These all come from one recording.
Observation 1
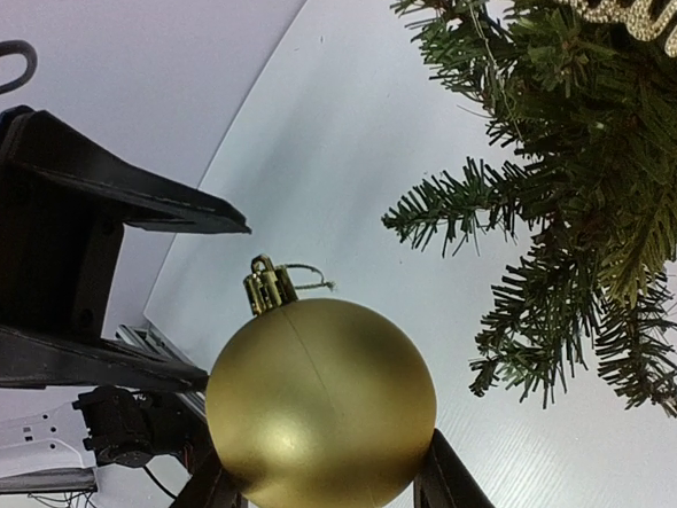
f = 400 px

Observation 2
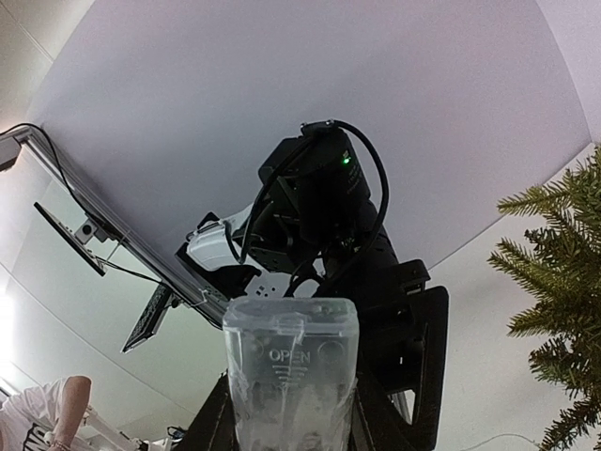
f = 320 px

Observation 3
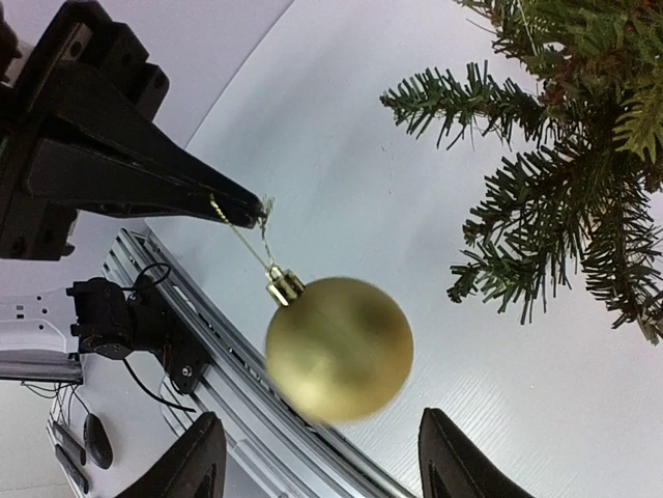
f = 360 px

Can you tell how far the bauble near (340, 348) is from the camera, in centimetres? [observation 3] 11.6 cm
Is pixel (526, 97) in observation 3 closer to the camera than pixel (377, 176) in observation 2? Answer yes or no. yes
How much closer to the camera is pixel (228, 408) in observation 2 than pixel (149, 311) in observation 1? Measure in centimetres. 48.9 cm
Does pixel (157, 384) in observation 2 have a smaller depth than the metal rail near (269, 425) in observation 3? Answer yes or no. no
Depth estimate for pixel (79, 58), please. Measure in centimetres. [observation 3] 10.1 cm
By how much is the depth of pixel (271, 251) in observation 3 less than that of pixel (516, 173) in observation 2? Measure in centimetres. 19.6 cm
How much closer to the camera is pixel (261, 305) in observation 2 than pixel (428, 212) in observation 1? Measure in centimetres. 7.1 cm
